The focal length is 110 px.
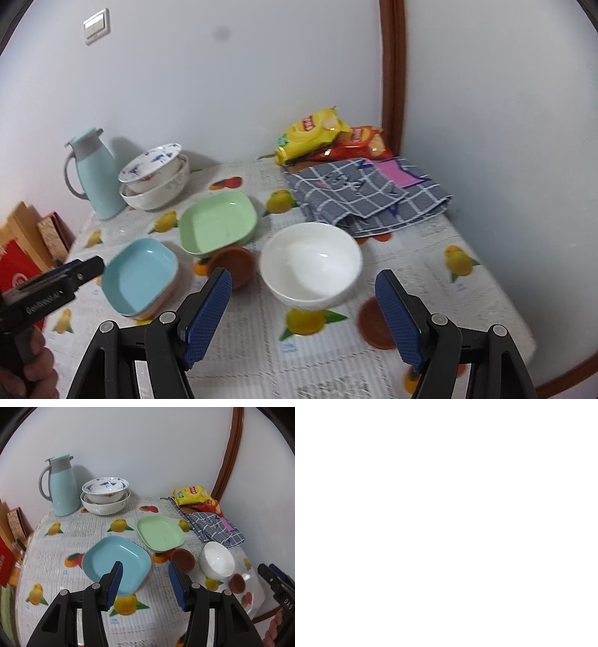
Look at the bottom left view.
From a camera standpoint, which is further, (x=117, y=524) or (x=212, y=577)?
(x=117, y=524)

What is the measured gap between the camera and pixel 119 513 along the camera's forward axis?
42.3 centimetres

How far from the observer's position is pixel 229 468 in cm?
46.8

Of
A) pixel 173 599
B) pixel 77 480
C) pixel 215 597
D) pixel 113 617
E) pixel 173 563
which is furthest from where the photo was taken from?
pixel 77 480

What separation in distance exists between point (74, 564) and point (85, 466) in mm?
406

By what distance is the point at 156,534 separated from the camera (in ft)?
1.203

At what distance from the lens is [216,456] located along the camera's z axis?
1.490 feet

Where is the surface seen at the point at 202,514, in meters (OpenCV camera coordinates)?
(0.240, -0.089, 0.434)

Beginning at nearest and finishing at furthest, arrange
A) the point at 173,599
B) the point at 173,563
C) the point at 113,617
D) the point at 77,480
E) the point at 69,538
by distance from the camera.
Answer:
1. the point at 173,563
2. the point at 113,617
3. the point at 173,599
4. the point at 69,538
5. the point at 77,480

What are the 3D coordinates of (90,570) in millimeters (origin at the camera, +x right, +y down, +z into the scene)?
(-125, 79, 228)

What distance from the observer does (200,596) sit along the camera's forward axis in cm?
6.4

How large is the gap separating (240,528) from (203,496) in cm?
32.3

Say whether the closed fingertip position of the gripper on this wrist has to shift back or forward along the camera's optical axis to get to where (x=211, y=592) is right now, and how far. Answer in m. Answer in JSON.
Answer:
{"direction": "back", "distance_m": 0.061}

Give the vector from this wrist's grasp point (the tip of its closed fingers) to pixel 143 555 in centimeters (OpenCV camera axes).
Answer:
(-0.5, 1.5, 14.7)

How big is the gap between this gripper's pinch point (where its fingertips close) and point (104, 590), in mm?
66

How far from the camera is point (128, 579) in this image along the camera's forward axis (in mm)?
243

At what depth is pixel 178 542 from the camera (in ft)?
1.171

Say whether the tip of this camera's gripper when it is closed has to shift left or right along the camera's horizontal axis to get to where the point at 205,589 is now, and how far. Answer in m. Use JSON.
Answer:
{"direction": "right", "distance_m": 0.045}

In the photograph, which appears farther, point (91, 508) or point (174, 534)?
point (174, 534)

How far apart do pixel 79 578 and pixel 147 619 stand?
180 mm

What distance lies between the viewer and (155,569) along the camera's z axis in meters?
0.283

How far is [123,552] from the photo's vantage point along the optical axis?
0.286 meters

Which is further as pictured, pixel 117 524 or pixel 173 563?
pixel 117 524

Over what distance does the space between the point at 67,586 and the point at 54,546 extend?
0.140 metres

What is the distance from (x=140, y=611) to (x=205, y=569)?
7.55 inches

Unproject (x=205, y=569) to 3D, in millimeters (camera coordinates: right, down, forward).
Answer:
(157, 87, 259)

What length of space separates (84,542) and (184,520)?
1.267ft
